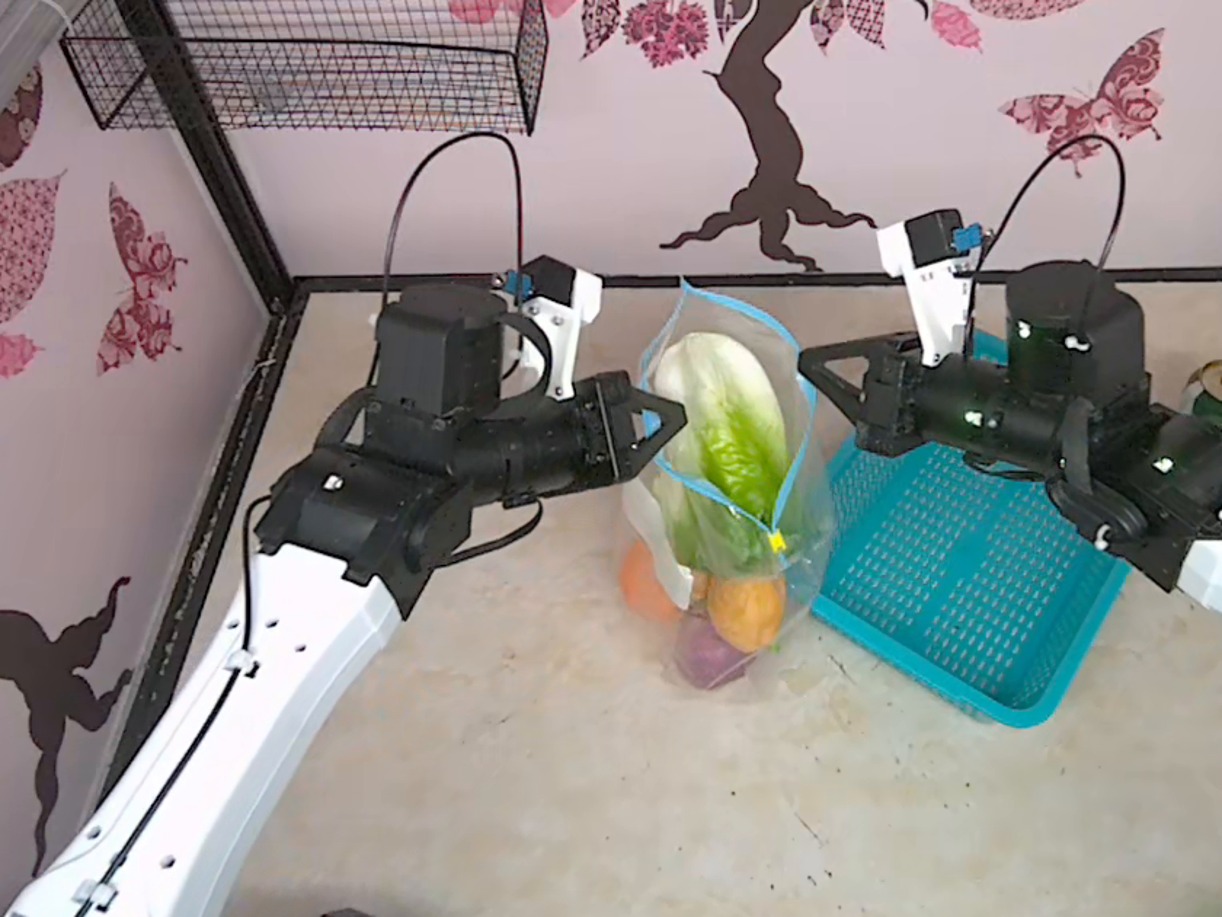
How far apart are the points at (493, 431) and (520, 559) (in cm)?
43.9
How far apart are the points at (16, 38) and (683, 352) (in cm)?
54.7
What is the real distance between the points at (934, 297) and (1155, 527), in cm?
18.9
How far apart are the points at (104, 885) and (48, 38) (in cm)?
68.7
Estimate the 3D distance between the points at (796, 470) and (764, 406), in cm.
8.4
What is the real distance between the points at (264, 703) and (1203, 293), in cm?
109.5
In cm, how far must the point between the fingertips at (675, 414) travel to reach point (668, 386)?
4.6
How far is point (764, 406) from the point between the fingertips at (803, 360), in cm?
6.1
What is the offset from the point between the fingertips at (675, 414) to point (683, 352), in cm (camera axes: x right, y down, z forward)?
0.2, -4.3, 5.2
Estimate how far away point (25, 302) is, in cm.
84.6
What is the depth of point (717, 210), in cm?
121.6
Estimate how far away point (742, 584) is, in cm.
83.4
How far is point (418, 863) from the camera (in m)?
0.84
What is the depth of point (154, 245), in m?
1.03
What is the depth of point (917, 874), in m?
0.83
